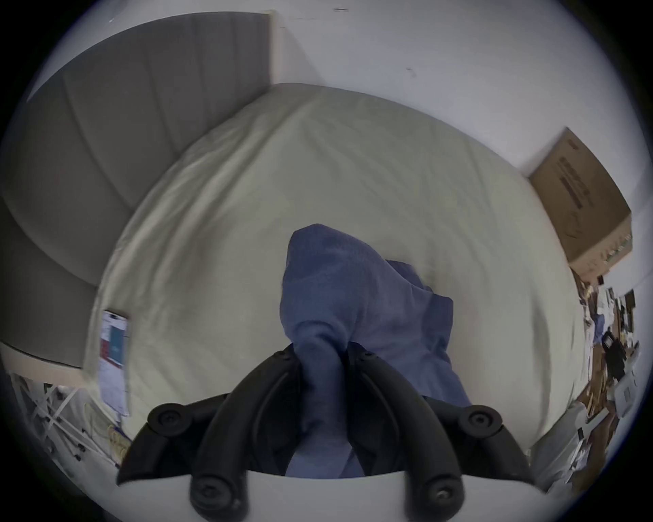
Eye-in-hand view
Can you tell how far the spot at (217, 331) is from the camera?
8 inches
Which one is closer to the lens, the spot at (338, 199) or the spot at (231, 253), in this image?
the spot at (231, 253)
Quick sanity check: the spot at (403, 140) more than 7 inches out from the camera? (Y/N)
Y
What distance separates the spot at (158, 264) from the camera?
9 inches
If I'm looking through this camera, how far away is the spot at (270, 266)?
10 inches
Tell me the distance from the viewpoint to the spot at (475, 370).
8 inches
